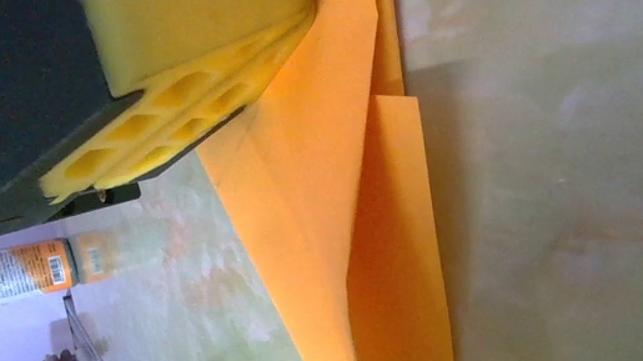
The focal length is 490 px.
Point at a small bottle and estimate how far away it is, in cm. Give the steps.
Position in the image: (3, 277)
Edge pixels: (11, 249), (22, 298)
Apparent span = sqrt((22 - 11)^2 + (298 - 249)^2) = 50 px
Actual span: about 4.7 cm
Depth = focal length * actual span / apparent span = 490 * 4.7 / 50 = 46.1 cm
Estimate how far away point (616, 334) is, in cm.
6.1
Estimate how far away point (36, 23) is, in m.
0.067
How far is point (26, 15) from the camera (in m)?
0.067
